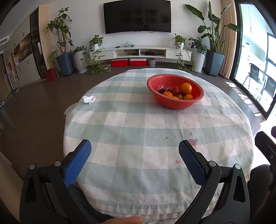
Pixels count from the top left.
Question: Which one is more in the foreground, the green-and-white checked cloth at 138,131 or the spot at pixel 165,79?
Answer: Pretty sure it's the green-and-white checked cloth at 138,131.

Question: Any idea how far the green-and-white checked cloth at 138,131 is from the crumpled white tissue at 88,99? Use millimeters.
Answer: The distance is about 208 mm.

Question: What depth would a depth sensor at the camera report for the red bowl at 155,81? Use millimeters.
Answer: Roughly 378 mm.

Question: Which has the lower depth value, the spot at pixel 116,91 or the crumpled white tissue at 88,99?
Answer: The crumpled white tissue at 88,99 is in front.

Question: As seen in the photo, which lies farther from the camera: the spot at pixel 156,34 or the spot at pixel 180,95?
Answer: The farther one is the spot at pixel 156,34.

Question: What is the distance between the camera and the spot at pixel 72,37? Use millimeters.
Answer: I'd estimate 1737 mm.

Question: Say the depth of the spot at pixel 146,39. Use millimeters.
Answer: About 1872 mm from the camera.

